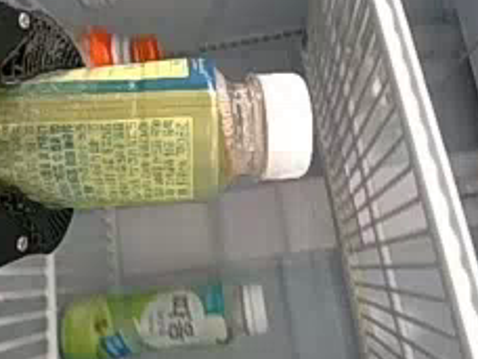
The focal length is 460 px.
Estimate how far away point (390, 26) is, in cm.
23.9
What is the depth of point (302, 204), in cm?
54.7
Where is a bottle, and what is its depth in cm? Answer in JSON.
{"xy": [116, 326], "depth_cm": 37.8}
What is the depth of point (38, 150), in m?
0.15
